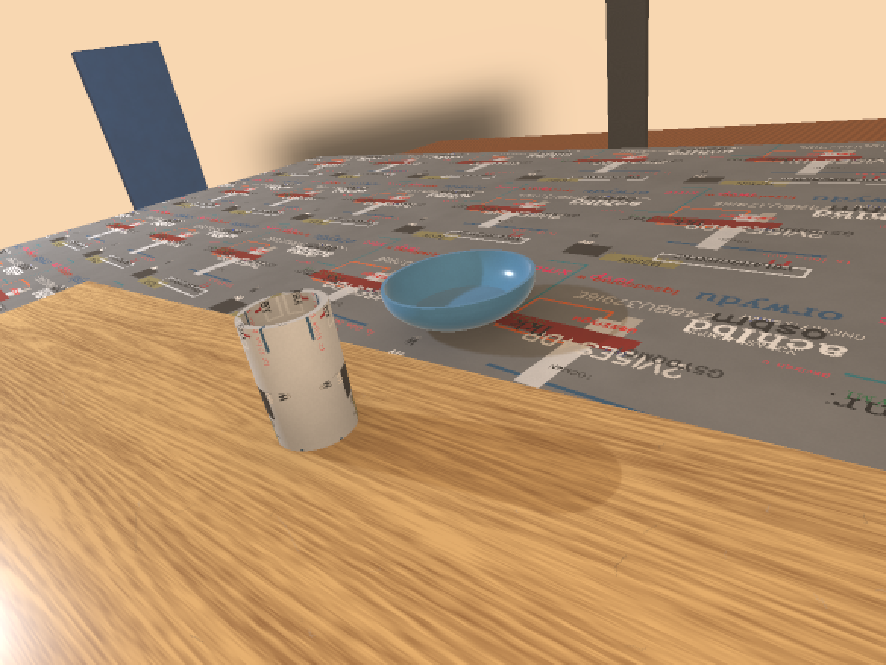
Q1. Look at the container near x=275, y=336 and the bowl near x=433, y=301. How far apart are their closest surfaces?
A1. 5 cm

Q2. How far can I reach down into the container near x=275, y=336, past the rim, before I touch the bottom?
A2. 5 cm

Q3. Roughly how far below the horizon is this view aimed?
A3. 25°

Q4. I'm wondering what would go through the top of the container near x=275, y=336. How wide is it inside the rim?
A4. 3 cm

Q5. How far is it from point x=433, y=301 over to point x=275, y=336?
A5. 14 cm

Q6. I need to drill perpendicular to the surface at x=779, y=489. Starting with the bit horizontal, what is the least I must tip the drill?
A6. 90°

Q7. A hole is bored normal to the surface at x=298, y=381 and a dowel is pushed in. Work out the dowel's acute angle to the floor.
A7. 1°

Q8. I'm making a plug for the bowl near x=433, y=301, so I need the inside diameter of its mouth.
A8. 8 cm

